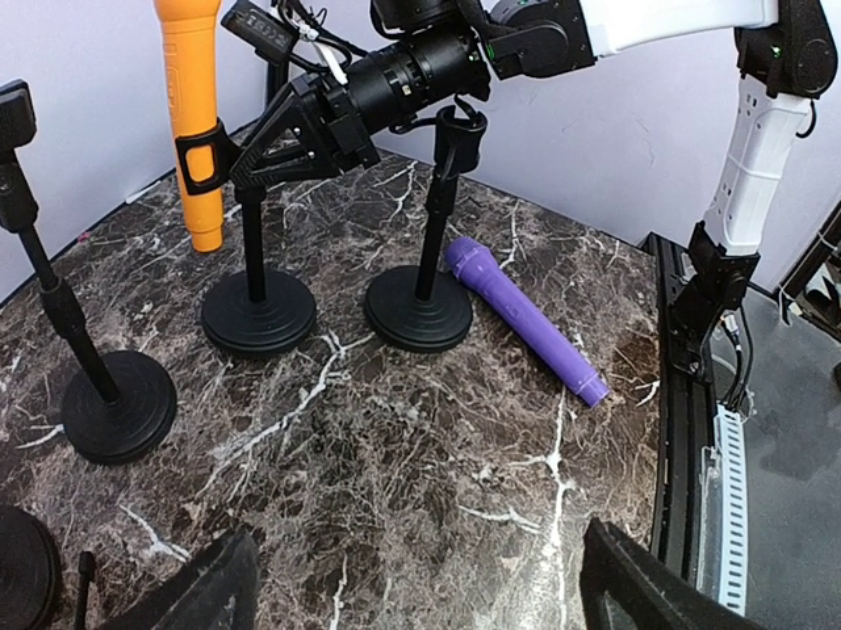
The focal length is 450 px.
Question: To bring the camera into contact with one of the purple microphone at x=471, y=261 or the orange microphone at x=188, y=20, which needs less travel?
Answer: the orange microphone

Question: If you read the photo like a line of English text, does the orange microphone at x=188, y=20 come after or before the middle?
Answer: before

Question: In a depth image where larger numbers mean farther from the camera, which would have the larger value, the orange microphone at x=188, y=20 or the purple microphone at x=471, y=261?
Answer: the purple microphone

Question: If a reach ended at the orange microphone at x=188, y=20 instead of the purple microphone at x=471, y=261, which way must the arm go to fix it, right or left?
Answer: right

